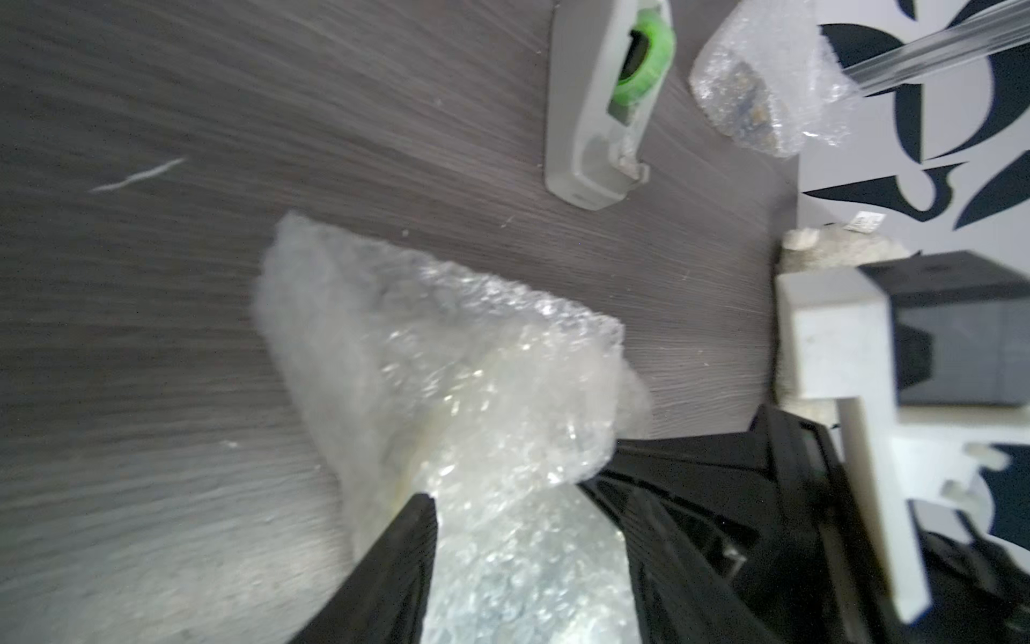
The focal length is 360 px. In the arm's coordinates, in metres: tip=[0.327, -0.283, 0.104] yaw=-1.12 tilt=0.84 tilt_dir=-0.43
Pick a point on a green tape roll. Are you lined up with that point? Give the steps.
Green tape roll: at (652, 48)
Where the gripper would land, going straight down: (396, 438)
Gap right in the picture ≈ 0.112 m
Gap up in the picture ≈ 0.183 m
Picture right, in the arm's axes = (cos(yaw), sin(yaw)) = (cos(-1.12), sin(-1.12)) = (0.436, -0.900)
Picture up, in the arm's axes = (-sin(yaw), cos(yaw)) = (0.900, 0.436)
Move = gap right × picture right + gap up × picture up = 0.112 × (0.436, -0.900) + 0.183 × (0.900, 0.436) = (0.214, -0.021) m
New position = tip + move = (0.327, -0.283) + (0.214, -0.021) = (0.541, -0.304) m
Length of the move = √(0.214² + (-0.021)²) = 0.215 m
Lined up (within 0.02 m)? 0.215 ≥ 0.02, so no
